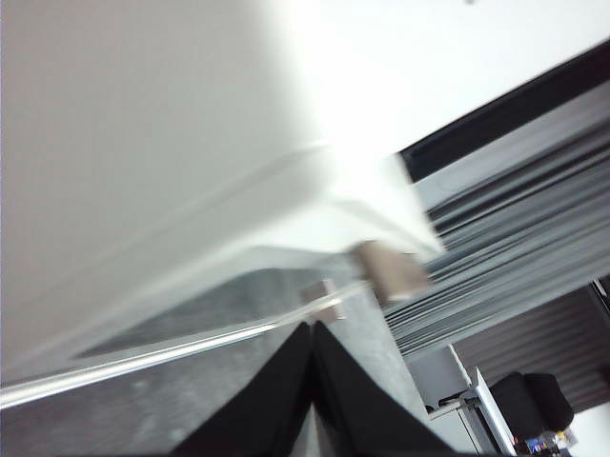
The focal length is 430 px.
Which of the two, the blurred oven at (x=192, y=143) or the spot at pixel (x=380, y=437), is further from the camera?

the blurred oven at (x=192, y=143)

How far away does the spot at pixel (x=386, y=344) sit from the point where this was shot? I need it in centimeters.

99.5 centimeters

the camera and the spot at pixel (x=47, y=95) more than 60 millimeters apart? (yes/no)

yes

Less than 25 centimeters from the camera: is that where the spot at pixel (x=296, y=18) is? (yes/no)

yes

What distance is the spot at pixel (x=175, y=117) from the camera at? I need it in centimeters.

10.8 centimeters

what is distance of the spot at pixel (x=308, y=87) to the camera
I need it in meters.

0.101 meters

